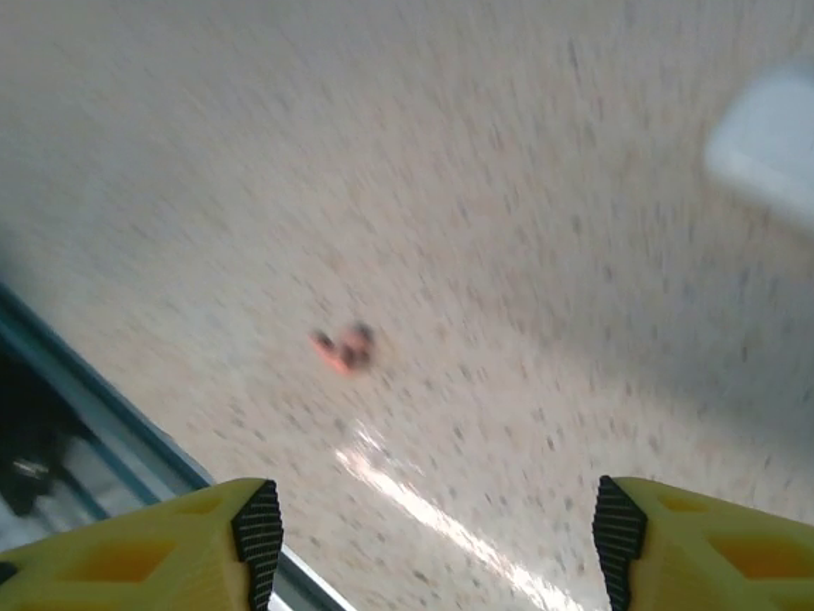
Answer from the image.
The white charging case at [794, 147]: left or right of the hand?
right
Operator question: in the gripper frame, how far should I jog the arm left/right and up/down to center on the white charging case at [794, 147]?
right: 11.4 cm / up: 3.9 cm
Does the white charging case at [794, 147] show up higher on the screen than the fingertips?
yes
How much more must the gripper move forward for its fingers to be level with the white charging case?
approximately 10.9 cm
